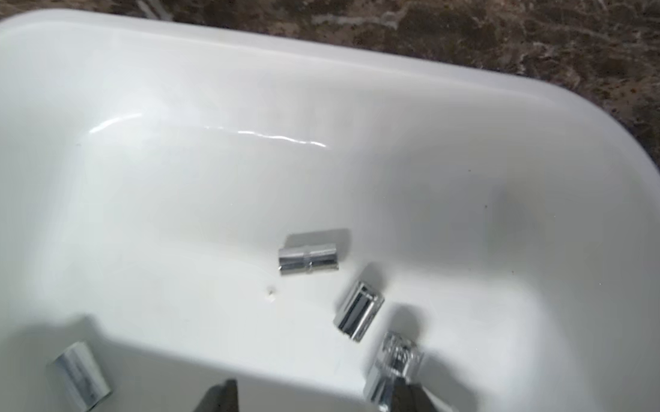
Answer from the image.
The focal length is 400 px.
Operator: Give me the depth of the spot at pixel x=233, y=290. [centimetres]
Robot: 17.9
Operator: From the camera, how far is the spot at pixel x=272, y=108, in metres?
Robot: 0.164
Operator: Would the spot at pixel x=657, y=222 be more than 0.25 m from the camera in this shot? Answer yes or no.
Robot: No
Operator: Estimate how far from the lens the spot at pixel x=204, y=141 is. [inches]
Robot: 7.1
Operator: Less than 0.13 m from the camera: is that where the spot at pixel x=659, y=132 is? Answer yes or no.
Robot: No
